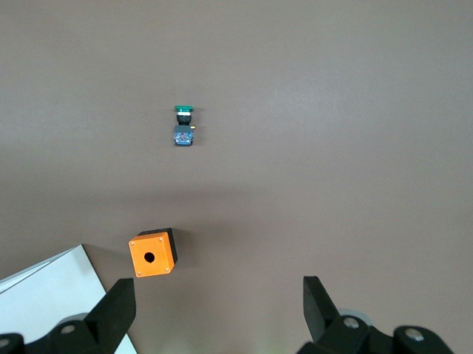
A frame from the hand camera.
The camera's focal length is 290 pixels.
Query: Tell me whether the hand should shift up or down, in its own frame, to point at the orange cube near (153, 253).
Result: Down.
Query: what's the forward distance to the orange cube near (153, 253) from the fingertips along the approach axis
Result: 0.392 m.
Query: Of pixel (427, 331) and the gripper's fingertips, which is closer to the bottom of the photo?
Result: Pixel (427, 331).
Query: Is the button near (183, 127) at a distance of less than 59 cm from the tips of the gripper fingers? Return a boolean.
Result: True
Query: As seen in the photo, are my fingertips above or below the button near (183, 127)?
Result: Below.
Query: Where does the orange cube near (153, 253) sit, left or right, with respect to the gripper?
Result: Left.
